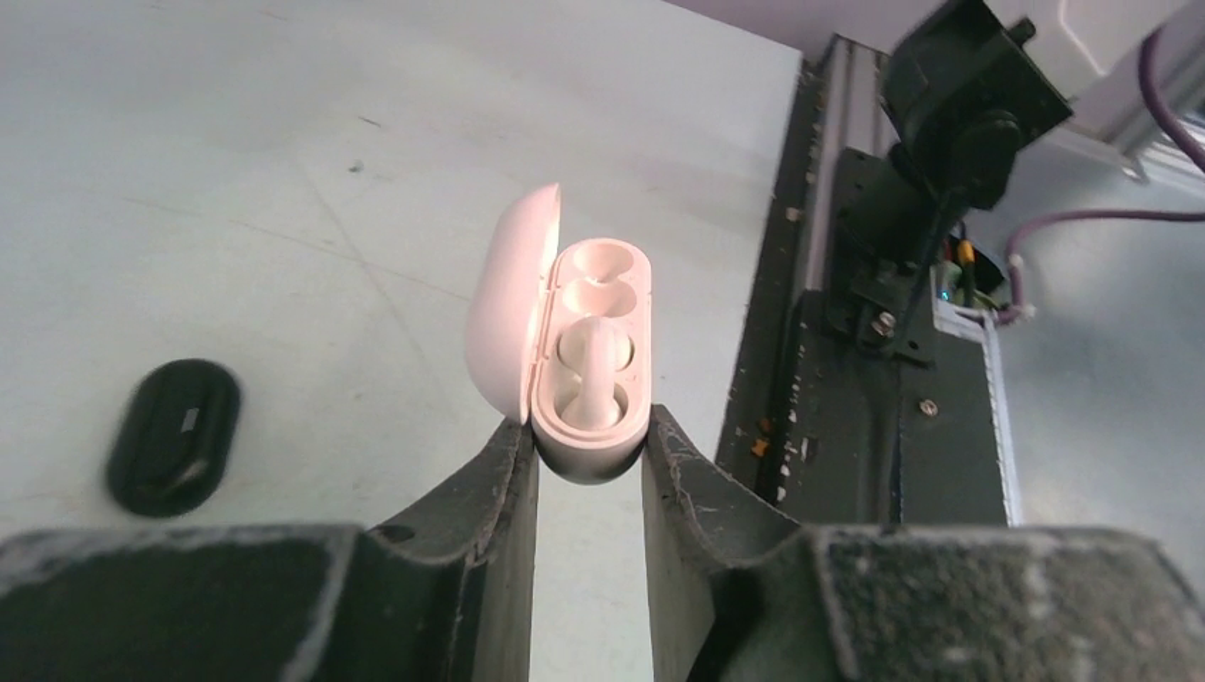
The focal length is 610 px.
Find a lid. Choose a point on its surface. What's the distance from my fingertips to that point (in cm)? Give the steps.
Where the fingertips would meet: at (596, 415), depth: about 14.9 cm
Lid: at (508, 297), depth: about 12.1 cm
Ahead = object depth - fingertip depth = 12.1 - 14.9 = -2.8 cm
Right of the fingertips: about -1.7 cm
Down from the fingertips: about -2.7 cm
Total distance = sqrt(ahead^2 + right^2 + down^2) = sqrt((-2.8)^2 + (-1.7)^2 + (-2.7)^2) = 4.2 cm
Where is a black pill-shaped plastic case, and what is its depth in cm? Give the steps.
Location: (165, 472)
Opposite edges: (150, 515), (201, 360)
Apparent size = sqrt((201 - 150)^2 + (515 - 360)^2) = 163 px
True size: about 6.3 cm
Distance from the camera = focal length * true size / apparent size = 610 * 6.3 / 163 = 23.6 cm
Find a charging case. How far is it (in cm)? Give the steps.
Location: (559, 306)
Opposite edges: (466, 333), (650, 333)
Apparent size = 650 - 466 = 184 px
True size: about 3.9 cm
Distance from the camera = focal length * true size / apparent size = 610 * 3.9 / 184 = 12.9 cm
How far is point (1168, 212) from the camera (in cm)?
53.2
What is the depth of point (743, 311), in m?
0.365
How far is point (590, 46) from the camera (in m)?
0.512
